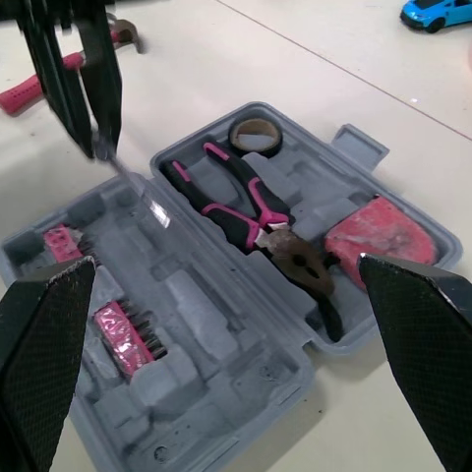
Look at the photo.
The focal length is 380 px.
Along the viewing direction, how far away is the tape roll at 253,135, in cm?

~32.8 cm

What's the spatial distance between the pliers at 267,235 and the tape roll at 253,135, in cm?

~11.0 cm

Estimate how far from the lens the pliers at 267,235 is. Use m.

~0.259 m

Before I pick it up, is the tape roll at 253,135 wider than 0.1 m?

no

